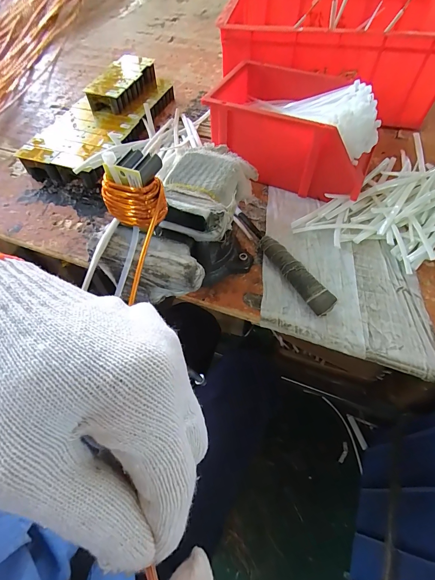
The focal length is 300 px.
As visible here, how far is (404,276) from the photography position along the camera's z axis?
15.59 inches

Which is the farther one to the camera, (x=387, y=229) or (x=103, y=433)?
(x=387, y=229)

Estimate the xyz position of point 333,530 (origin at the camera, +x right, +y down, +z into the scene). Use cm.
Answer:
(33.1, 68.9, 86.8)

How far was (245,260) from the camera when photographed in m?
0.401

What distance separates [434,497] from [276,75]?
2.722 ft

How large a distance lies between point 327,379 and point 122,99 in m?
0.993

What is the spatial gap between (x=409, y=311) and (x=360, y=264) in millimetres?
83

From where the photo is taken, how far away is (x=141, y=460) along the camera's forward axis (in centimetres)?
11.1

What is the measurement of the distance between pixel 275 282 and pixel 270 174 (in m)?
0.197

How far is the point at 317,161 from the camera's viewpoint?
0.430m

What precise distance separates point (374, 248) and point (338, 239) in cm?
5.8

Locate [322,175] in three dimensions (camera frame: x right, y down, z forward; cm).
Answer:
(15.4, -16.7, 44.4)

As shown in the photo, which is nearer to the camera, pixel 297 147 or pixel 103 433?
pixel 103 433

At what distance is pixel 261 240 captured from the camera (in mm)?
415

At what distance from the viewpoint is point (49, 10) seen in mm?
844

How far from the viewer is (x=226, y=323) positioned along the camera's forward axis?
105.8cm

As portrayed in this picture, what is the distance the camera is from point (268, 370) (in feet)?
3.839

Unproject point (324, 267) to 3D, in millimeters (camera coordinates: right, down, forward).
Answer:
(144, -30, 409)

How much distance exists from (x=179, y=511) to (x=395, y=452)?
0.895 metres

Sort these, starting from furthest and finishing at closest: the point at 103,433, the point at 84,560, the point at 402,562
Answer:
1. the point at 402,562
2. the point at 84,560
3. the point at 103,433

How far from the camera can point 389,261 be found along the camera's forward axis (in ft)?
1.345

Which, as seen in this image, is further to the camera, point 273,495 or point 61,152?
point 273,495

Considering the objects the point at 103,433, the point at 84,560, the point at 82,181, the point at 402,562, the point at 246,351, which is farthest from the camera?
the point at 246,351
